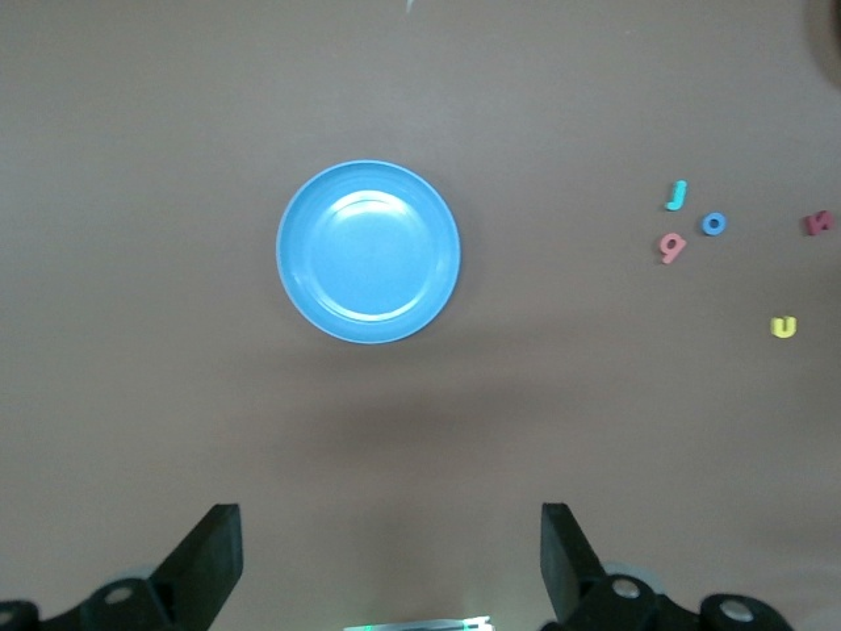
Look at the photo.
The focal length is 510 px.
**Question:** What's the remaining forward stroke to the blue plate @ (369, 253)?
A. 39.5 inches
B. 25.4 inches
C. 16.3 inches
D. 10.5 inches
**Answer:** C

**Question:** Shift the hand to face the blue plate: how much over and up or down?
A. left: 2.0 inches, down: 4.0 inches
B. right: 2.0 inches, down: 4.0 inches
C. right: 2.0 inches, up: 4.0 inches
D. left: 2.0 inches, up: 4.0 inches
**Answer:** D

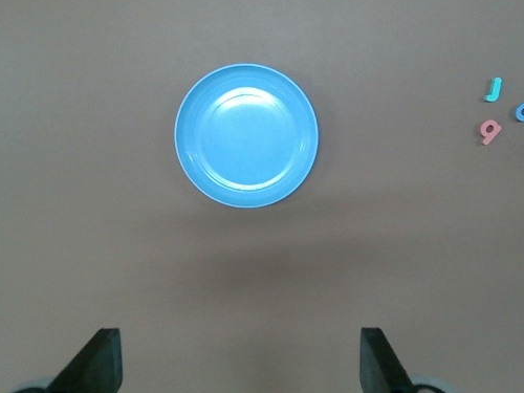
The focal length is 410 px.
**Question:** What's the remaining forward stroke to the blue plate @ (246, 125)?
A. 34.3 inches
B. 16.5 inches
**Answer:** B

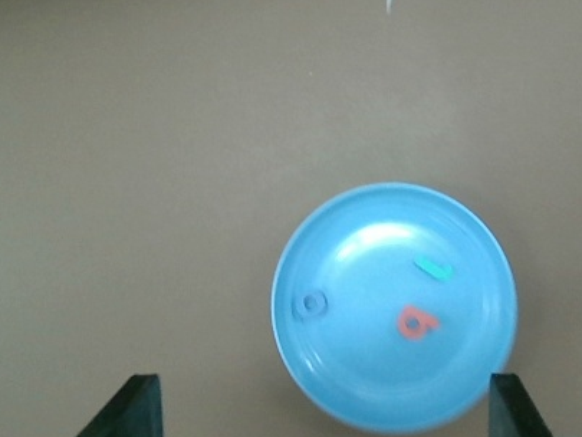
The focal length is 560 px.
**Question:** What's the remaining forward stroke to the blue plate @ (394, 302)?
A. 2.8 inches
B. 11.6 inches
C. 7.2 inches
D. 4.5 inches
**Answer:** B

